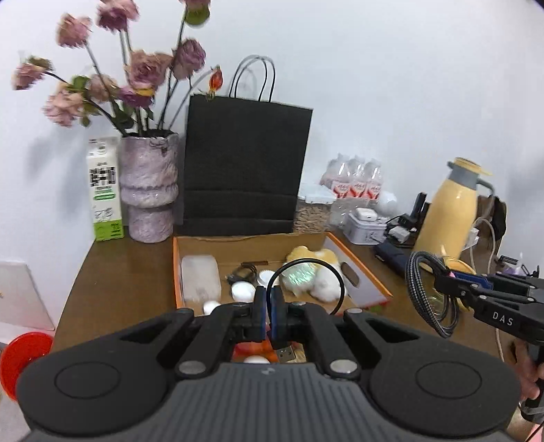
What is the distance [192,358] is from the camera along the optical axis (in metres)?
0.061

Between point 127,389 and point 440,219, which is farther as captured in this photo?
point 440,219

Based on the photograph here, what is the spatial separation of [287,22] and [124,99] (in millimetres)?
433

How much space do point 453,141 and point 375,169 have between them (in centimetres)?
44.2

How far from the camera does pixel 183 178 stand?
507 millimetres

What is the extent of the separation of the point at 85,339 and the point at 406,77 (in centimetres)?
100.2

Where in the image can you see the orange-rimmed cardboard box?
(359, 265)

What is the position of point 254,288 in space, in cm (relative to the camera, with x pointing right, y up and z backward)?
(-3.0, -11.8, -44.4)

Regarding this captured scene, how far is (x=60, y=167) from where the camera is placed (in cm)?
49.0

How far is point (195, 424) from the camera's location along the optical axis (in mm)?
37

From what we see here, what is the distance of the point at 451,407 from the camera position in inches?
1.37

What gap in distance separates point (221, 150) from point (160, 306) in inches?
12.59

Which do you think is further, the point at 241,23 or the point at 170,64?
the point at 241,23

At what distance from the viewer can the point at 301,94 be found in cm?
59.5

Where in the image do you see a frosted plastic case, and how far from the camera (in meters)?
[200, 277], 0.415 meters

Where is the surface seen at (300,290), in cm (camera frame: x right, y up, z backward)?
(5.0, -12.3, -44.5)

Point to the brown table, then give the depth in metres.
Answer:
(126, 274), 0.434 metres

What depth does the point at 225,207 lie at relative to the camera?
559 millimetres

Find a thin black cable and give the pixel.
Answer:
(307, 270)

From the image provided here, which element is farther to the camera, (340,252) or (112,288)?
(340,252)

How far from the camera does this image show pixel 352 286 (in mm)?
473
